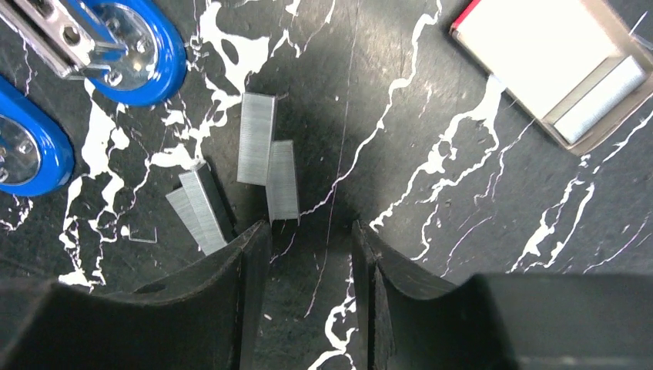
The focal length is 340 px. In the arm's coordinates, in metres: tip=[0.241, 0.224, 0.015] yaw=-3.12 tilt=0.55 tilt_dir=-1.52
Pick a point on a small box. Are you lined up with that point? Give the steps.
Small box: pixel (556, 46)
Going straight down, the gripper lands at: (309, 225)
Gap right in the image: about 0.095 m
Gap up in the image: about 0.076 m
Image right, in the arm's axes = (cos(yaw), sin(yaw)) = (cos(-3.12), sin(-3.12)) = (-1.000, -0.022)
Image up, in the arm's axes = (-sin(yaw), cos(yaw)) = (0.022, -1.000)
Move = gap right * image right + gap up * image up = 0.095 * (-1.000, -0.022) + 0.076 * (0.022, -1.000) = (-0.093, -0.078) m
Goal = tip + move = (0.241, 0.224) + (-0.093, -0.078) = (0.148, 0.146) m
Length of the move = sqrt((-0.093)^2 + (-0.078)^2) = 0.121 m
Lined up (within 0.02 m)? 0.121 >= 0.02, so no
